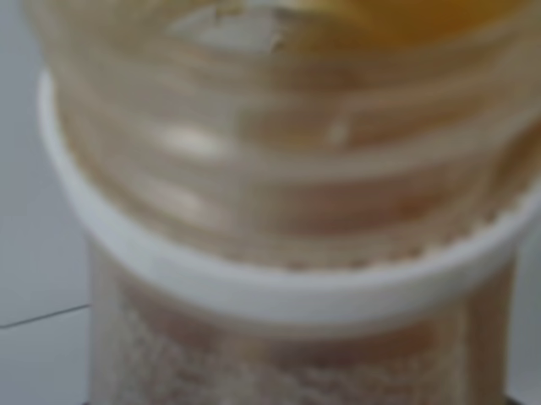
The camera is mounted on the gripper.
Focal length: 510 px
1. Depth reading at the surface at <55, 294>?
approx. 36.4 centimetres
2. Camera distance of the surface at <36, 205>?
approx. 33.3 centimetres
3. From where this photo was taken, how far away is the surface at <36, 331>?
approx. 36.9 centimetres
4. Along the viewing direction, how far away is the surface at <51, 337>?
approx. 37.1 centimetres
5. Depth to the surface at <18, 190>, please.
approx. 32.5 centimetres
6. If I'm looking through this camera, how far away is the surface at <30, 264>?
approx. 35.0 centimetres
7. More than 65 centimetres between the camera and the surface at <23, 278>?
no
